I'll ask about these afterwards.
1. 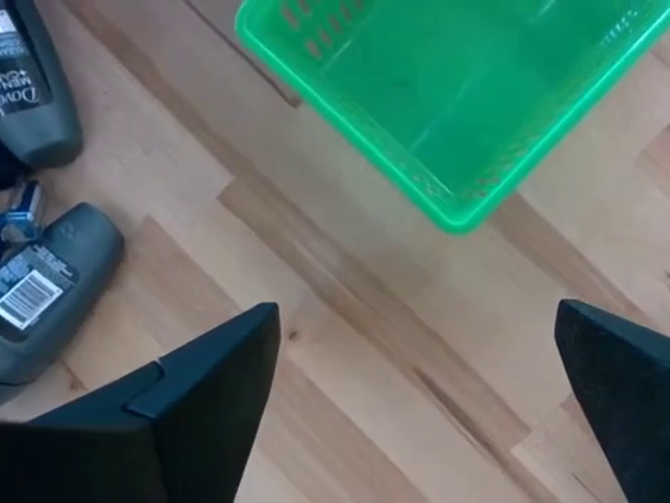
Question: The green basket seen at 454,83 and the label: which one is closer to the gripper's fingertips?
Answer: The green basket

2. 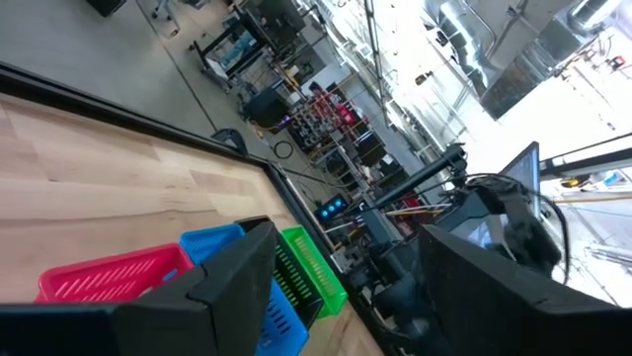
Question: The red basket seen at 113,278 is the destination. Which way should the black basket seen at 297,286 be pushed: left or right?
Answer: Left

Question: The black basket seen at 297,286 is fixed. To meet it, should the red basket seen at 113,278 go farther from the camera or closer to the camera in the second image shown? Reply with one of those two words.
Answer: Farther

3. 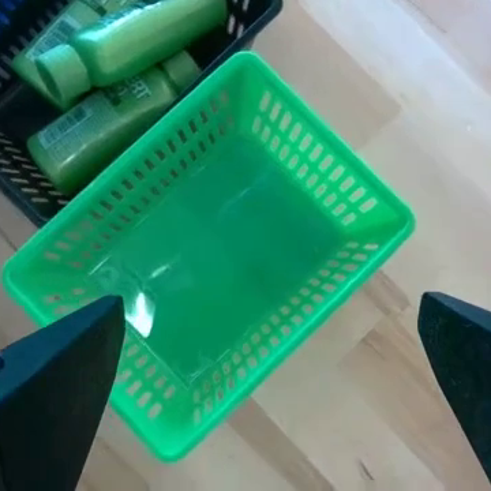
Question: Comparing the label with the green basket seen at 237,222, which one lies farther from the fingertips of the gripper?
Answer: The label

